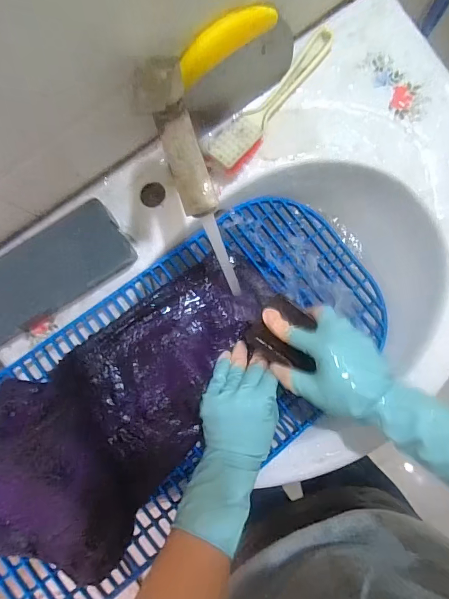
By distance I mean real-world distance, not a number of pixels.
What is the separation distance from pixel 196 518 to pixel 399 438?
194 millimetres

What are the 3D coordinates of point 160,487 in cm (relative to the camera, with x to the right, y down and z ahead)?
(-6.9, 20.3, 41.6)

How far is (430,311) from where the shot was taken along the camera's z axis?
0.45m

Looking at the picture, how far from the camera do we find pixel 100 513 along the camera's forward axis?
0.34 m

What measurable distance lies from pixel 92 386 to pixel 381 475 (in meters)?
0.68

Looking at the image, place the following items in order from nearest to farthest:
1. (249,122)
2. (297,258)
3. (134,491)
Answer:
1. (134,491)
2. (249,122)
3. (297,258)

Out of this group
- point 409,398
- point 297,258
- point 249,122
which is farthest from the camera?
point 297,258

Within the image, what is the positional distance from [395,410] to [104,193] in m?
0.38

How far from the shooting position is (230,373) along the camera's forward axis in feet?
1.38

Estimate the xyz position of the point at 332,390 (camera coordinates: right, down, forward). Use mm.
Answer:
(102, 86, 365)

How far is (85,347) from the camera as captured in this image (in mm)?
411

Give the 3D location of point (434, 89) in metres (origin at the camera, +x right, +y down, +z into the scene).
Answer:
(0.239, -0.239, 0.438)

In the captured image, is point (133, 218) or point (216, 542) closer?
point (216, 542)

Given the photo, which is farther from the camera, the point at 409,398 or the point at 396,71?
the point at 396,71

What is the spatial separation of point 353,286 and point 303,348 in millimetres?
144

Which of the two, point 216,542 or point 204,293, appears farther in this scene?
point 204,293

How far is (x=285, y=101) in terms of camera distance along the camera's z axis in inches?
17.69

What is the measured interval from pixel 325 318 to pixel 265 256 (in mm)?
120

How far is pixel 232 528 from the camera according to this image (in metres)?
0.35

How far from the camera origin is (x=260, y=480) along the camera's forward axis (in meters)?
0.43

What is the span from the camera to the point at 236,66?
39.4cm

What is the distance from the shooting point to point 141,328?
425 millimetres
